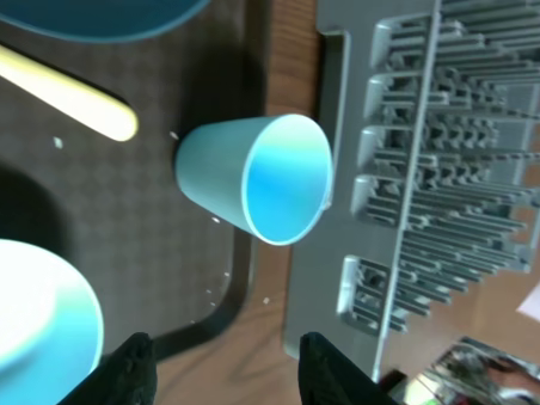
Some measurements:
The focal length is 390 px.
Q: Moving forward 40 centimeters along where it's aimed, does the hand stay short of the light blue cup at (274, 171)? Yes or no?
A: no
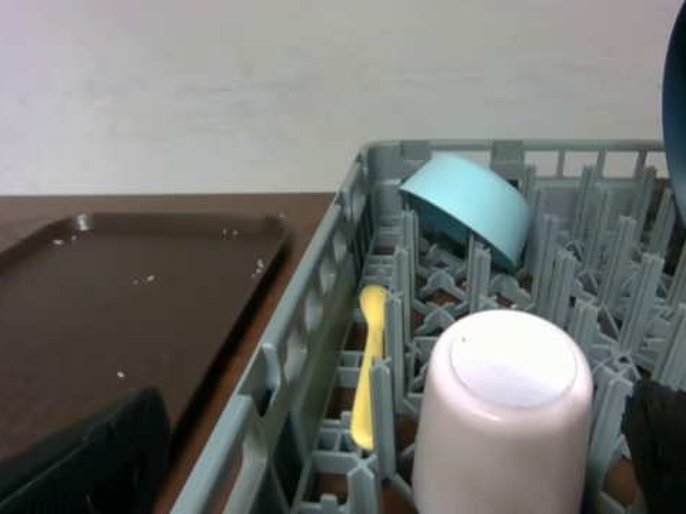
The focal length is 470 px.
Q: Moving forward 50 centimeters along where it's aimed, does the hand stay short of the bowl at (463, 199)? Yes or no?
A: no
